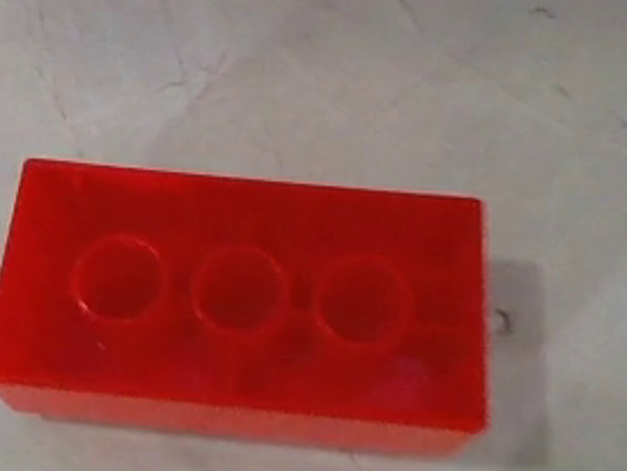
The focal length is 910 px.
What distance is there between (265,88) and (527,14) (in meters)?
0.051

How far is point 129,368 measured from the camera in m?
0.115

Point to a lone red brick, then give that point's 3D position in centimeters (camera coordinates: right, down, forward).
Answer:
(235, 302), at (-1.1, 0.9, 12.1)

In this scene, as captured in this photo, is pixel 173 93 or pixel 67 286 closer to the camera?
pixel 67 286

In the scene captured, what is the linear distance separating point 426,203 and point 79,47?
7.3 centimetres

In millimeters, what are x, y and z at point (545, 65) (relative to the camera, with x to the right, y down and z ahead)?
(41, -31, 164)

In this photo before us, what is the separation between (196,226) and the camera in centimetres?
12.3

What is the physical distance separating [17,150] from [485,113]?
81 millimetres

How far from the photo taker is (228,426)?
12.4 centimetres

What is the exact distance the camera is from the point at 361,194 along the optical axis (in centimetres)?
12.5

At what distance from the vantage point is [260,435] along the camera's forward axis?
0.129m

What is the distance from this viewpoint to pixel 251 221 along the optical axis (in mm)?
123

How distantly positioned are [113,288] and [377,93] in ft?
0.206

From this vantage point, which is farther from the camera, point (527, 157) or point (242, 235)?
point (527, 157)

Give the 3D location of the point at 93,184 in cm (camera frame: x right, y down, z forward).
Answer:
(-3.1, -0.7, 12.3)

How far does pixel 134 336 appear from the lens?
11.7 cm

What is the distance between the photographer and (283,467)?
13.3 centimetres
